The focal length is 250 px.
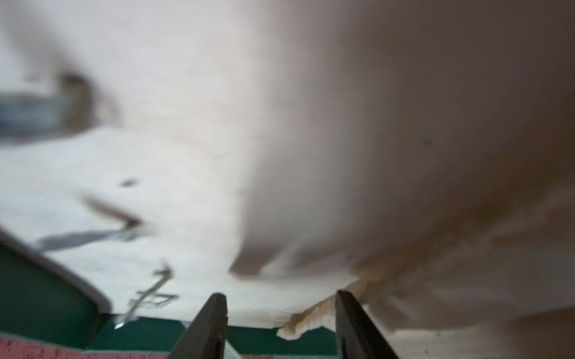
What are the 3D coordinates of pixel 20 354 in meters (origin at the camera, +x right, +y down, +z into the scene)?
(-0.551, 0.336, 0.506)

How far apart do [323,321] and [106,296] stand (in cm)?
11.0

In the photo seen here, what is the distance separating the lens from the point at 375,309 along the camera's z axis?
0.093m

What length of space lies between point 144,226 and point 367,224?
0.189 ft

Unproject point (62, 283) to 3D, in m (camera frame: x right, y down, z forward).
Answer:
(-0.095, 0.041, 0.103)

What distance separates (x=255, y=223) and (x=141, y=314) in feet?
0.409

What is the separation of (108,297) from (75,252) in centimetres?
5.5

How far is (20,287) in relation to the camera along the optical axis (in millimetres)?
83

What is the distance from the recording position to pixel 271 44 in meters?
0.031

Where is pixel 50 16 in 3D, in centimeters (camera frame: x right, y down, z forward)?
(-2.9, -1.9, 2.8)

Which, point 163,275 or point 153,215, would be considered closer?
point 153,215

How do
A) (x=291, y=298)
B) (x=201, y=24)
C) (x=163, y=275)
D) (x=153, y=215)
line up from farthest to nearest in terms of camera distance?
(x=291, y=298), (x=163, y=275), (x=153, y=215), (x=201, y=24)

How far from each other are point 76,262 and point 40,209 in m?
0.040

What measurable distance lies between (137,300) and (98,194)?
0.088 metres

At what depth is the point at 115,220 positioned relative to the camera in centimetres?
6.2

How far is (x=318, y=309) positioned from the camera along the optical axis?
135mm

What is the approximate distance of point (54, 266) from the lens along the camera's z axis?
9.0 centimetres

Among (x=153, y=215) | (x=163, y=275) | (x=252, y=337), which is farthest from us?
(x=252, y=337)

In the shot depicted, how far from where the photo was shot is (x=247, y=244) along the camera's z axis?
0.073m

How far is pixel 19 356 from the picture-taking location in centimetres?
50.5

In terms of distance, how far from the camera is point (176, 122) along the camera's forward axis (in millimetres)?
39

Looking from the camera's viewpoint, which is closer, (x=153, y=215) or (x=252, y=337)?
(x=153, y=215)

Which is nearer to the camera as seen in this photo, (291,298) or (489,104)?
(489,104)
